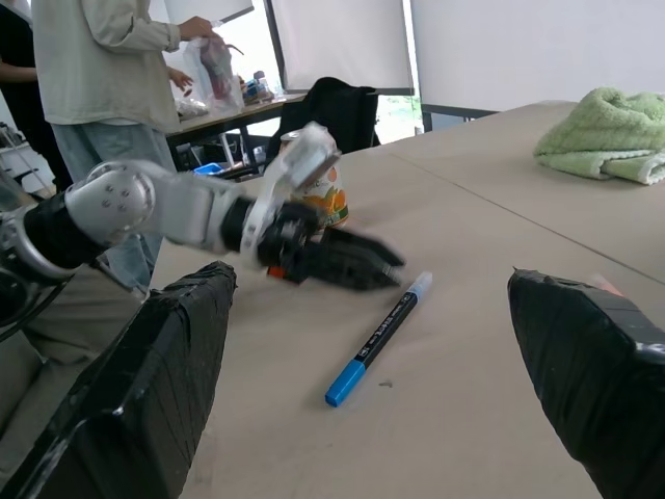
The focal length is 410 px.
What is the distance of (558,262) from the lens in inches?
12.39

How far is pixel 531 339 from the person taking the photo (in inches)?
3.51

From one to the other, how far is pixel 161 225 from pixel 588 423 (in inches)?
11.79

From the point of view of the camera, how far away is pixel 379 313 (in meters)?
0.303

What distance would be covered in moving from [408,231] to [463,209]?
73 mm

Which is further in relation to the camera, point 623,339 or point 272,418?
point 272,418

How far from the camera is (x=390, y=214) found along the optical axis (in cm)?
46.1

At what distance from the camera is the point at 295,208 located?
30.7 cm

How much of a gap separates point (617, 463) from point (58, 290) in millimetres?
387

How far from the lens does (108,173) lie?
0.980 ft

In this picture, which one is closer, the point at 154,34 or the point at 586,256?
the point at 586,256

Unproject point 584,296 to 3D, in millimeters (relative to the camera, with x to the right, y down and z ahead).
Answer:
(47, 9, 74)

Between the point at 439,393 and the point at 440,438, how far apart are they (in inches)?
1.16

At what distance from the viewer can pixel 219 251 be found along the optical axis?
319 millimetres

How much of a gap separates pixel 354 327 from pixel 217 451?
0.120 m

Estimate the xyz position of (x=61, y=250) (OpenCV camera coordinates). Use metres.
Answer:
(-0.202, 0.001, 0.309)

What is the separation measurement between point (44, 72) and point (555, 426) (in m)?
1.392

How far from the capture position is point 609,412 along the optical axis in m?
0.066

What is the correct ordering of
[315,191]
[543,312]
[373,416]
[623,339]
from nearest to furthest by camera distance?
[623,339]
[543,312]
[373,416]
[315,191]

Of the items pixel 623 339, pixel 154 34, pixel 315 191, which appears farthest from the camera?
pixel 154 34

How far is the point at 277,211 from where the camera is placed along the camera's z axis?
0.303 m

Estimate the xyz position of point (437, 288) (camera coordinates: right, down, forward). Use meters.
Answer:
(0.085, 0.030, 0.314)

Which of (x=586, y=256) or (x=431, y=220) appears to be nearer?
(x=586, y=256)
